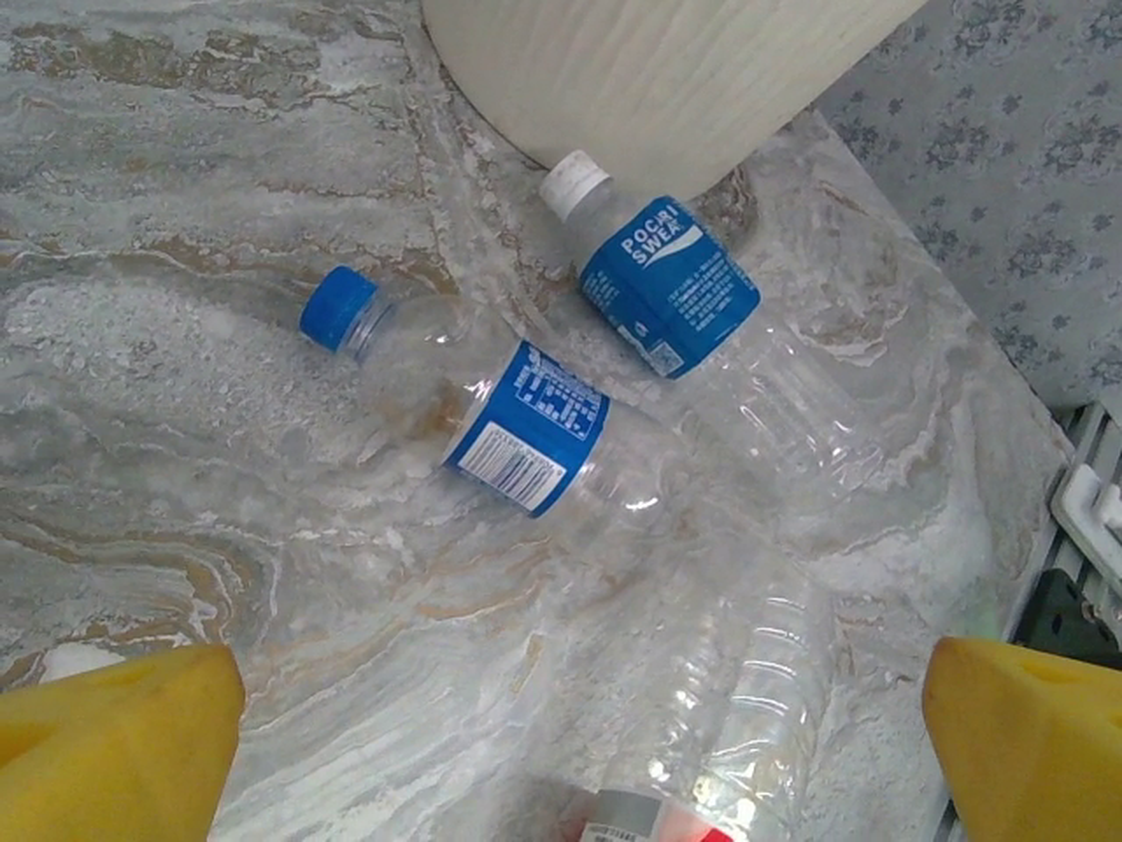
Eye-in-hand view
Measured in real life, the longer item of the blue cap located at (340, 297) and the bottle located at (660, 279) is the bottle.
Since the white cap located at (574, 176) won't move, the blue cap located at (340, 297) must go to the right in the image to meet it.
The side of the image the blue cap located at (340, 297) must move toward to reach the bottle is the right.
